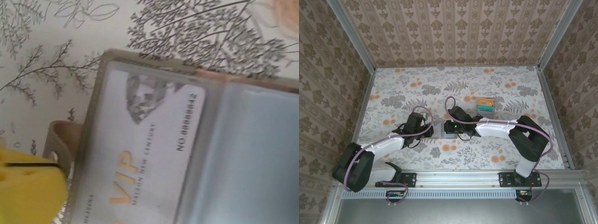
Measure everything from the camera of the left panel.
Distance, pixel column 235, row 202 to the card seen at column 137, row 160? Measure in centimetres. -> That's roughly 5.3 centimetres.
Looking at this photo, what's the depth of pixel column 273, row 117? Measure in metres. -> 0.130 metres.
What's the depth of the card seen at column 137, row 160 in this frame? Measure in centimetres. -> 16.4 centimetres from the camera.
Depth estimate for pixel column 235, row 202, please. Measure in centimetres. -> It's about 13.3 centimetres away.
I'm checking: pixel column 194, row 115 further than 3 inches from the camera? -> Yes
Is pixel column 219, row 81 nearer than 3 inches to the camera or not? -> No
